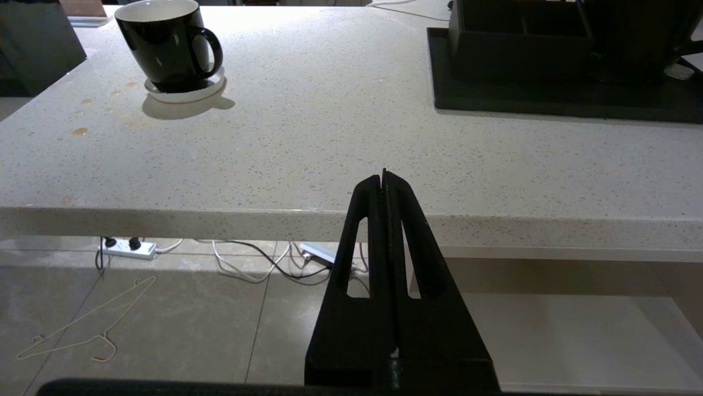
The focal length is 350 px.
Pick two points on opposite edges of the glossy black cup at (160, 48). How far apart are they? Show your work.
Real span: about 8.8 cm
Opposite edges: (137, 61), (203, 25)
Span in the image = sqrt((203 - 137)^2 + (61 - 25)^2) = 75 px
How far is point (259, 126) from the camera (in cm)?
38.2
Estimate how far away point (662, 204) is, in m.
0.278
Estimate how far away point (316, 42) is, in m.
0.564
